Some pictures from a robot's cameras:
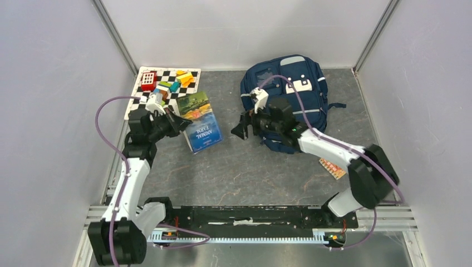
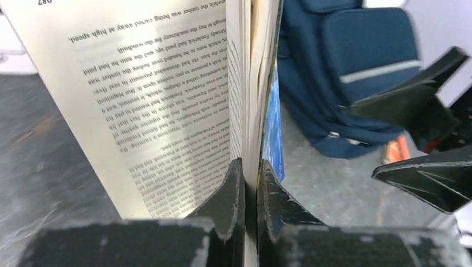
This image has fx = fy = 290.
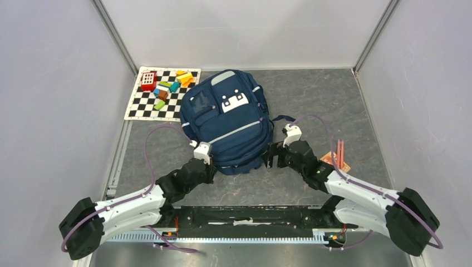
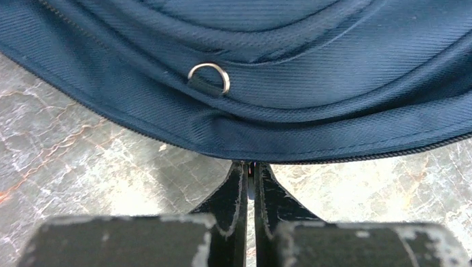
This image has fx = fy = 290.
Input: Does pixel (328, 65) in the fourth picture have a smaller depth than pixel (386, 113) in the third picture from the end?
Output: Yep.
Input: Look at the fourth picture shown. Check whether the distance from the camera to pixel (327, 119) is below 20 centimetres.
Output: Yep.
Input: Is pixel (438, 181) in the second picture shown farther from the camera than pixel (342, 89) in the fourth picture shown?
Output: Yep.
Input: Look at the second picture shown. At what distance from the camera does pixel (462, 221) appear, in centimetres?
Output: Approx. 75.9 centimetres.
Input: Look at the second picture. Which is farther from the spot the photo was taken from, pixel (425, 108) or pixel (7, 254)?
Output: Pixel (425, 108).
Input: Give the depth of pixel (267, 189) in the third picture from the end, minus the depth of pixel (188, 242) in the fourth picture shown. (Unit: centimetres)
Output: 6.7 centimetres.
